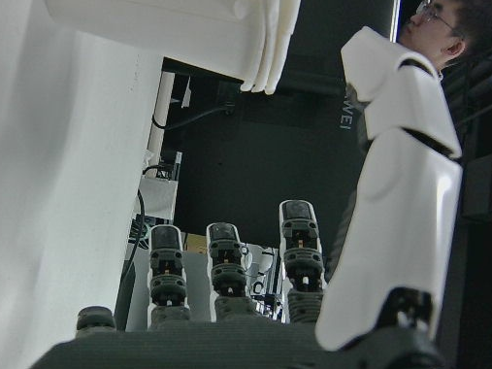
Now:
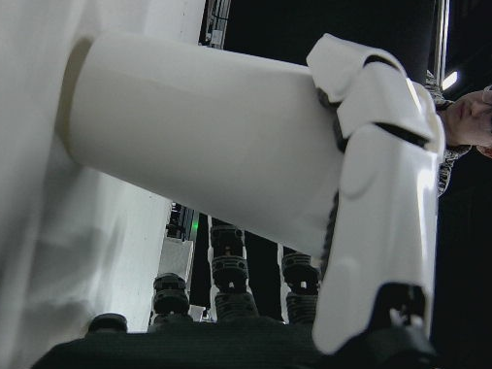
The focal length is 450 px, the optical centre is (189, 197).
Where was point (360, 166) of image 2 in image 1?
moved
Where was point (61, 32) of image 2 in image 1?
out of view
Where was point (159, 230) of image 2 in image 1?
[141, 133]
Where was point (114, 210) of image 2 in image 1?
[99, 69]
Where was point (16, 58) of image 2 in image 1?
out of view
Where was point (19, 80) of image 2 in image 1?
out of view
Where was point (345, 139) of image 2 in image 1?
on the gripper
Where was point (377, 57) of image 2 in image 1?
on the gripper
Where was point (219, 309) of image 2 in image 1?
on the gripper
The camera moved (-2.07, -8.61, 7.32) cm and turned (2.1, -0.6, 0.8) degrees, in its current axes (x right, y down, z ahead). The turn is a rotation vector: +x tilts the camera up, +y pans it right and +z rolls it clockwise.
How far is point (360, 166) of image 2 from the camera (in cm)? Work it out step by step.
In image 1: it moved, so can't triangulate
Depth by eye ~ 8.9 cm
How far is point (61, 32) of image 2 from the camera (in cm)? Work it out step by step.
In image 1: out of view, so can't triangulate
Depth by eye ~ 14.6 cm
